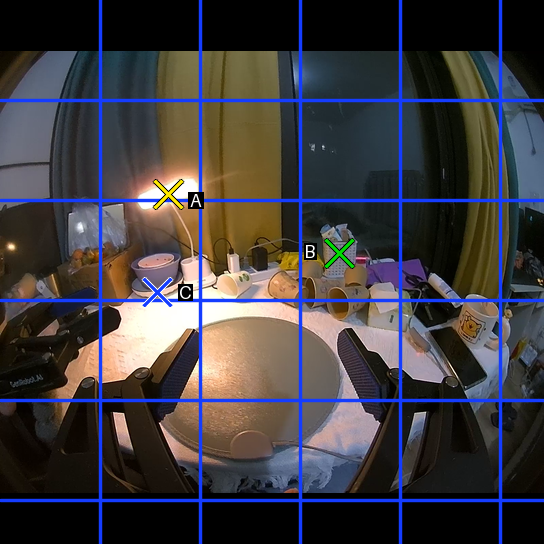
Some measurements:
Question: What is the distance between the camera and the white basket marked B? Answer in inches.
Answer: around 23.8 in

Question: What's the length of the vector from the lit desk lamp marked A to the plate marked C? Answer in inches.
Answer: around 10.9 in

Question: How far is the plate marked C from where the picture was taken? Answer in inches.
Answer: around 21.1 in

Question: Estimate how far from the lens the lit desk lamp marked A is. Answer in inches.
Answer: around 17.2 in

